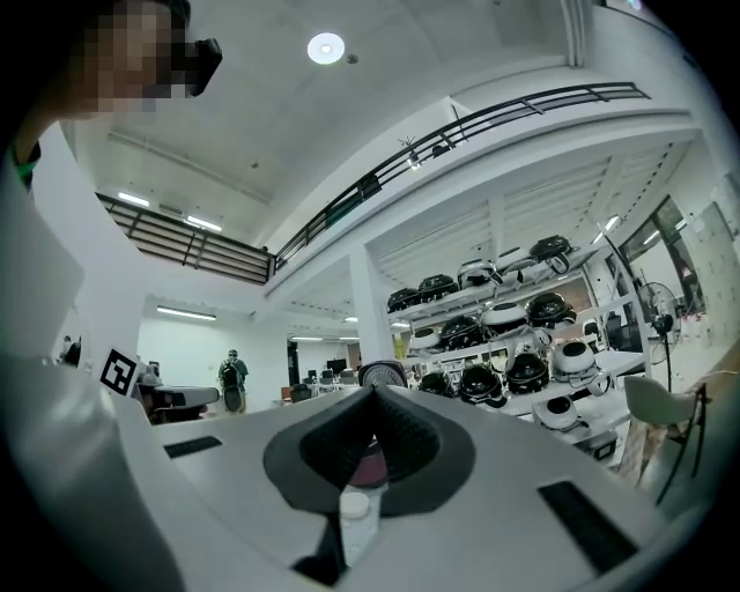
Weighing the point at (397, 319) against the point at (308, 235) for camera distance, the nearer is the point at (397, 319).
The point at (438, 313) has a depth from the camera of 6.3ft.
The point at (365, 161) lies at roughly 9.9ft from the camera.
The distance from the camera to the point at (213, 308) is 10.9ft.
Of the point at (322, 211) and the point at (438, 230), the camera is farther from the point at (322, 211).
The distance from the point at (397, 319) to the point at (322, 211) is 7.8ft.
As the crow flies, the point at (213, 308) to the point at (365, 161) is 15.8ft.
